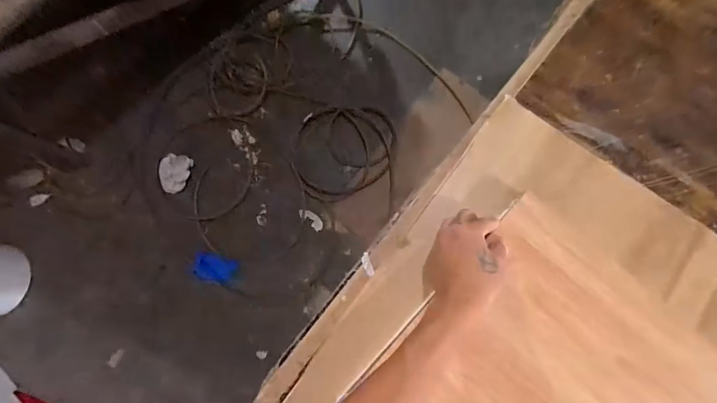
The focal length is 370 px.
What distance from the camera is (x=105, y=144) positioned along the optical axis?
1.362 m

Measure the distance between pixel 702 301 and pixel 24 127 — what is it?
1659mm

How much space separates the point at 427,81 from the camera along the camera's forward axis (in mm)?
1440

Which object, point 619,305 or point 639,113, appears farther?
point 639,113

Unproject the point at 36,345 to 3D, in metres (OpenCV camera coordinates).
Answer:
(-1.155, 0.517, 1.322)

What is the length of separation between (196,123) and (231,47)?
31.3cm

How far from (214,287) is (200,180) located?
1.284 ft

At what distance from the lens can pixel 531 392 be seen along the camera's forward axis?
1.351 ft

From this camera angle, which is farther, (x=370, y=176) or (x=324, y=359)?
(x=370, y=176)

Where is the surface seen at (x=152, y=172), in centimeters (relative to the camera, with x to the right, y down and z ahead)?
(-77.4, -11.0, 138.5)

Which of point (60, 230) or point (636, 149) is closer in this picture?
point (636, 149)

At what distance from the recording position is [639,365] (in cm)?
41.7

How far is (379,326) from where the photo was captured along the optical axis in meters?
0.453

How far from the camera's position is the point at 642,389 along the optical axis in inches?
16.23

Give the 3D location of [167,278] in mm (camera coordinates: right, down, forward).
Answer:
(-689, 278, 1332)

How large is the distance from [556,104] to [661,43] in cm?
17.3

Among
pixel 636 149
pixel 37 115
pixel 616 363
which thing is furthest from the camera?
pixel 37 115

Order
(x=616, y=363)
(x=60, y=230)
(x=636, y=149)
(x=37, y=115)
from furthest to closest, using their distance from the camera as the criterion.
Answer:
1. (x=60, y=230)
2. (x=37, y=115)
3. (x=636, y=149)
4. (x=616, y=363)

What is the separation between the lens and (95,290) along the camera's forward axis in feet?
4.394

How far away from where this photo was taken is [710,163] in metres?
0.471

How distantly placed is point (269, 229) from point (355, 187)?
1.137ft

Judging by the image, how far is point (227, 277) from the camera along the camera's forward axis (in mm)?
1354

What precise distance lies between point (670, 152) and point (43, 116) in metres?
1.593
